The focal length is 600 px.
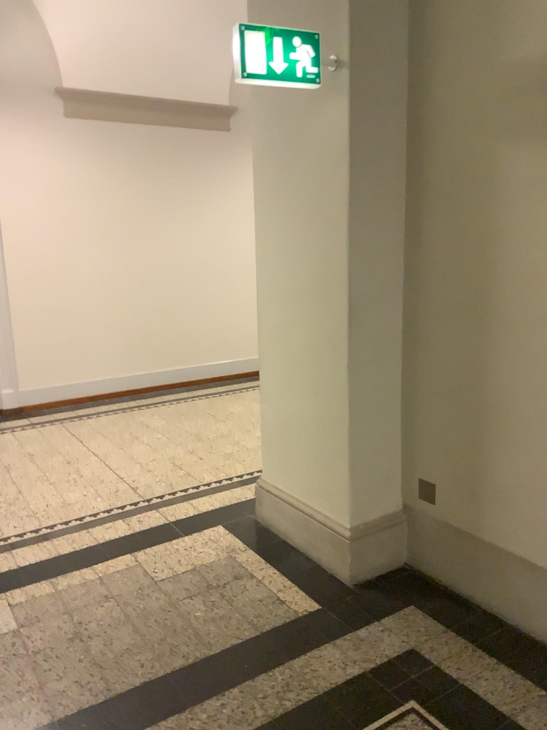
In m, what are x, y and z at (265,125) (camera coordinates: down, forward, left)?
(-1.11, 2.89, 0.04)

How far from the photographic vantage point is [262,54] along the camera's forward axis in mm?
2320

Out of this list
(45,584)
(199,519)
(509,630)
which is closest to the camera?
(509,630)

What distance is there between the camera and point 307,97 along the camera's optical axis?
2.68 meters

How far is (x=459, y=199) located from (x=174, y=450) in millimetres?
2869

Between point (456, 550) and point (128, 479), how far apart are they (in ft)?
7.36

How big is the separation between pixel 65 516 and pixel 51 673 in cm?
139

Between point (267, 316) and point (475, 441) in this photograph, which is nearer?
point (475, 441)

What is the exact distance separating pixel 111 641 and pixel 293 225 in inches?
77.0

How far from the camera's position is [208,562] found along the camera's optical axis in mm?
2955

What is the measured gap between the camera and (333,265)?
264 centimetres

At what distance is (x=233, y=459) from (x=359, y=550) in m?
1.70

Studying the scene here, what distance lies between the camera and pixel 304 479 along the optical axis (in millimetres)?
3051

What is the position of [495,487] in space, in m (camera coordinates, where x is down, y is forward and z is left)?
(0.53, 2.45, -0.91)

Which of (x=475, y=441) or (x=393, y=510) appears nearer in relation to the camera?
(x=475, y=441)

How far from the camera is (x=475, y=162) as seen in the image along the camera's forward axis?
2.32 meters

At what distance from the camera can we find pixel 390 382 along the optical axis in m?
2.76

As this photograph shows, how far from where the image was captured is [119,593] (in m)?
2.72

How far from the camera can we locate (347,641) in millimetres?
2346

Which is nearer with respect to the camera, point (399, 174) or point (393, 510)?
point (399, 174)

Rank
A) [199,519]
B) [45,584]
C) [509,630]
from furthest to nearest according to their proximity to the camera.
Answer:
[199,519] > [45,584] > [509,630]

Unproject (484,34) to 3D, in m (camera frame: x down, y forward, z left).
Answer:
(-1.19, 2.22, -0.78)

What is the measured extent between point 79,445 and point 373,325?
288cm
